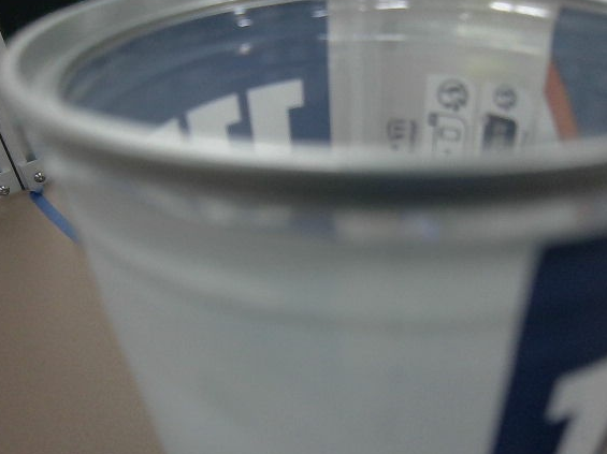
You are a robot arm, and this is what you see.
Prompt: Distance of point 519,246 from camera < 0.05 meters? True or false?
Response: false

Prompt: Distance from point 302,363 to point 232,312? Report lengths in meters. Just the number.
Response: 0.021

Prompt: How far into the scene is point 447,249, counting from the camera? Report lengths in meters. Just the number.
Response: 0.114

